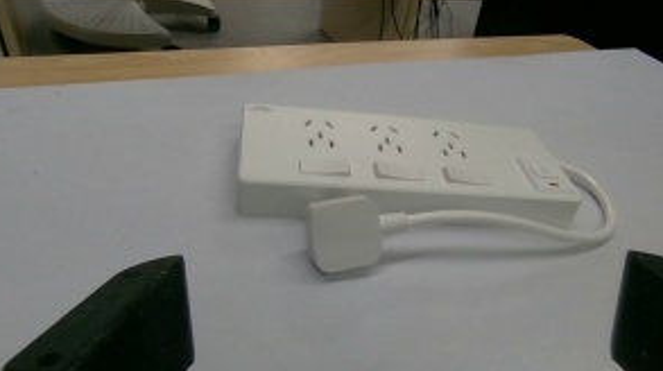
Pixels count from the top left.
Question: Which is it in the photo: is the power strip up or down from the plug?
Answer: Up

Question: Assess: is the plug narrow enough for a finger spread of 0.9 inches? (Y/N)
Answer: N

